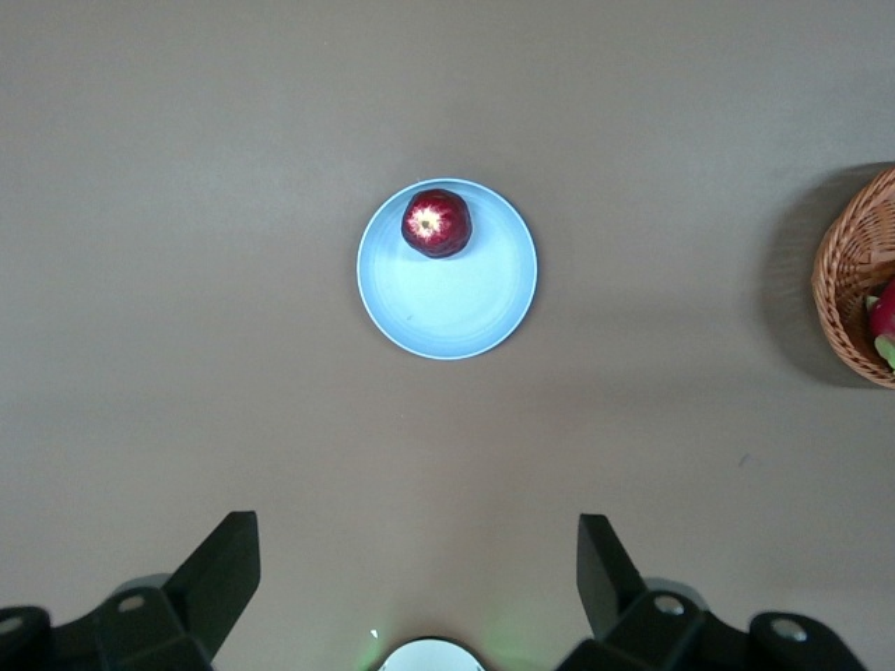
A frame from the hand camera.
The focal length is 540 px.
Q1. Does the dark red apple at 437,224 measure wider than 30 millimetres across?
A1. Yes

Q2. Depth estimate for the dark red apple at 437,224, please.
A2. 530 millimetres

